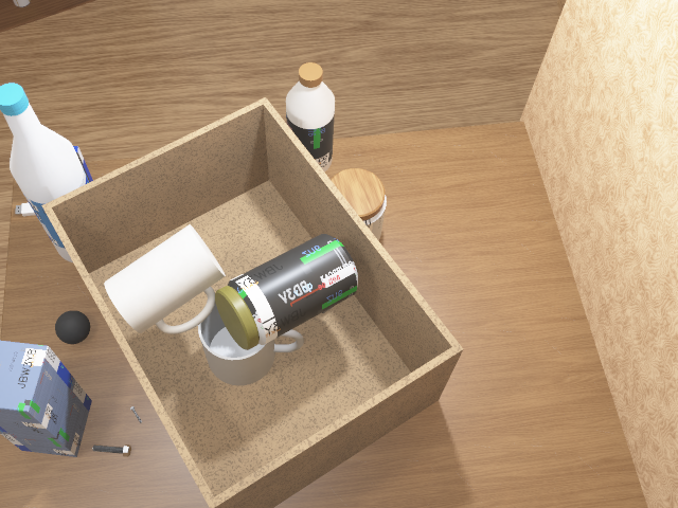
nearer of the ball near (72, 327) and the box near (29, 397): The box.
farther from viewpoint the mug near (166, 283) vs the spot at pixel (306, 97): The spot at pixel (306, 97).
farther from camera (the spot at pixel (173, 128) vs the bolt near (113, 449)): The spot at pixel (173, 128).
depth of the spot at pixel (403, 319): 34.9 inches.
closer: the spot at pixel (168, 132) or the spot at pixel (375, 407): The spot at pixel (375, 407).
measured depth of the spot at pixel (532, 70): 95.1 inches.
